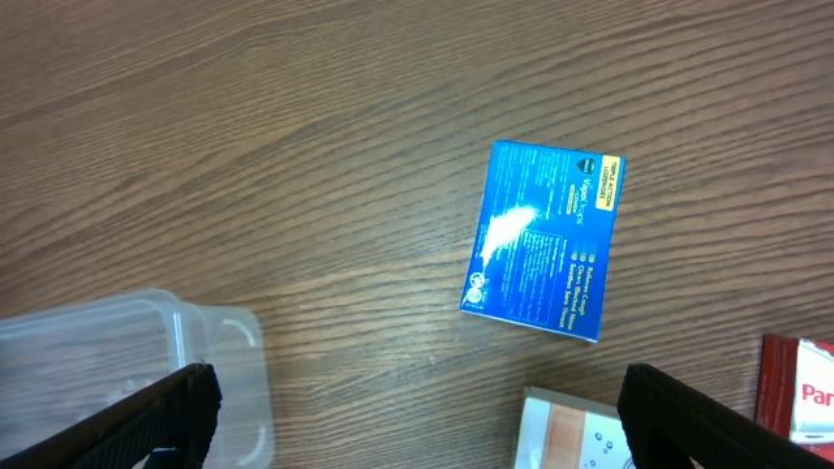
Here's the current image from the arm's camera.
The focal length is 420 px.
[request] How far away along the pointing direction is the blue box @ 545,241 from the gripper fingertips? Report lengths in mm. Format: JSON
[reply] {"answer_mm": 162}
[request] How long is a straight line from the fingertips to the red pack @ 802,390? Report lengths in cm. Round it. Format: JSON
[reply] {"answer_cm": 24}
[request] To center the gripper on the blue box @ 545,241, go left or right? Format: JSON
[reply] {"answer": "right"}
